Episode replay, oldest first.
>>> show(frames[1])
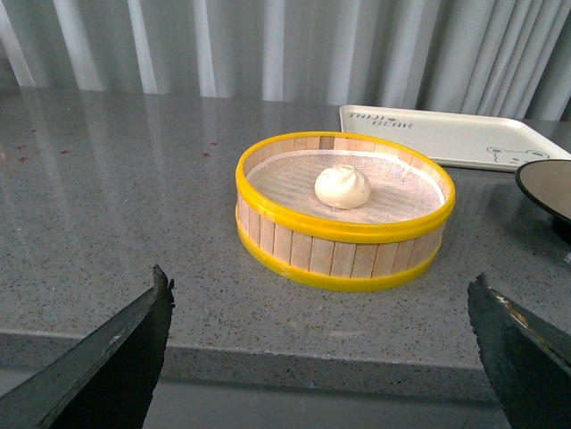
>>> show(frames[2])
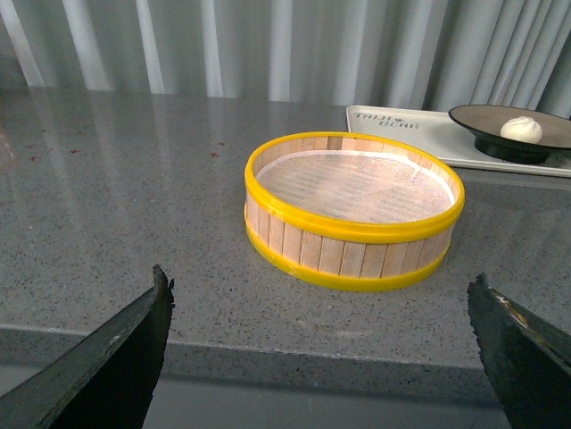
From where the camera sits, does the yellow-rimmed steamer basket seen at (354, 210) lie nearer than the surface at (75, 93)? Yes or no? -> Yes
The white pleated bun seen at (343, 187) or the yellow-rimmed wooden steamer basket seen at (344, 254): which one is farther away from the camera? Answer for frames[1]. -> The white pleated bun
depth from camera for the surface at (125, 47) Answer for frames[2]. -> 78.6 cm
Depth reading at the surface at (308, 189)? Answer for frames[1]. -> 39.8 cm
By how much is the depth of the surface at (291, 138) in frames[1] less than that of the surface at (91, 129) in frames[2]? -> 17.3 cm
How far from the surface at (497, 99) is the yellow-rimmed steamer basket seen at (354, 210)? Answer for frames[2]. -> 60.2 cm
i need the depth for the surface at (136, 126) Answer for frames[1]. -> 62.9 cm
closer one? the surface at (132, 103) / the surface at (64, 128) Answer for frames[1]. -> The surface at (64, 128)
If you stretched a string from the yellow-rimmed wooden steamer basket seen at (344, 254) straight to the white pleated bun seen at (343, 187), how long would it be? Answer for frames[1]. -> 9.3 cm
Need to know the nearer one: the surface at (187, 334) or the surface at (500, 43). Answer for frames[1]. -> The surface at (187, 334)
